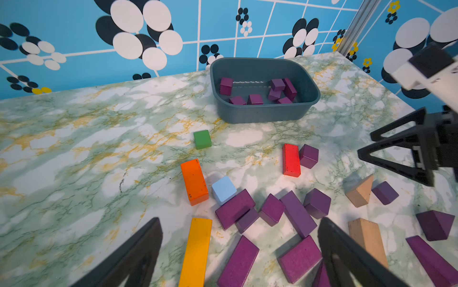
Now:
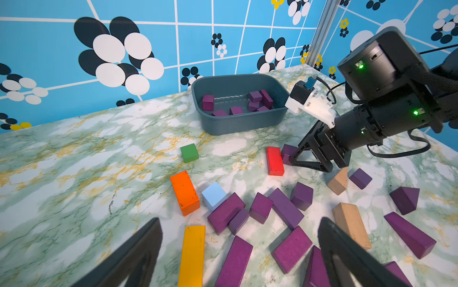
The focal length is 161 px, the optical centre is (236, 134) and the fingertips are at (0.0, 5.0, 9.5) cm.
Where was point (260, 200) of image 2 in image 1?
[271, 202]
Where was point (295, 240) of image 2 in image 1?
[305, 250]
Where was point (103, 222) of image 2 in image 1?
[114, 199]
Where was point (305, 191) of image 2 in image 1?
[323, 200]
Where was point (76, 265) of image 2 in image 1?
[86, 238]
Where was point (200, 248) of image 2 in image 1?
[205, 242]
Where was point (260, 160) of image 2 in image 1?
[275, 156]
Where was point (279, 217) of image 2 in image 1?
[290, 222]
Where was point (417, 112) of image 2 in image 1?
out of view
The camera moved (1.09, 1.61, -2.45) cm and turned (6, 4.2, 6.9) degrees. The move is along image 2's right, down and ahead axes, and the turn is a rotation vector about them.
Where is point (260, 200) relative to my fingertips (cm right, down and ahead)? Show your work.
Same point in image 1: (271, 202)
Lens distortion: small
Without the rotation = (271, 202) rotated by (-6, -4.2, -6.9) degrees = (269, 217)
Parallax in y = 217 − 200 = 17 px
Pixels from centre = 217 − 134 = 83 px
Depth = (focal length × move down − pixels from centre × move ahead) ÷ parallax = (161 × 1.61 − 83 × (-2.45)) ÷ 17 = (259.21 − (-203.35)) ÷ 17 = 462.56 ÷ 17 = 27.2 cm
Right of the camera ≈ 4.0 cm
Down from the camera ≈ 10.4 cm
Offset = (right, down, depth) − fingertips = (4.0, 10.4, 27.2) − (0.0, 5.0, 9.5) = (4.0, 5.4, 17.7) cm
Between the fingers? no
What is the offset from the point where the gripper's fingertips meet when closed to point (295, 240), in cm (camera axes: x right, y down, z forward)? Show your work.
Same point in image 1: (305, 250)
Lens distortion: small
Without the rotation = (305, 250) rotated by (-6, -4.2, -6.9) degrees = (311, 264)
Parallax in y = 264 − 240 = 24 px
Pixels from centre = 264 − 134 = 130 px
Depth = (focal length × move down − pixels from centre × move ahead) ÷ parallax = (161 × 1.61 − 130 × (-2.45)) ÷ 24 = (259.21 − (-318.5)) ÷ 24 = 577.71 ÷ 24 = 24.1 cm
Right of the camera ≈ 8.8 cm
Down from the camera ≈ 14.9 cm
Offset = (right, down, depth) − fingertips = (8.8, 14.9, 24.1) − (0.0, 5.0, 9.5) = (8.8, 9.9, 14.6) cm
Between the fingers? no
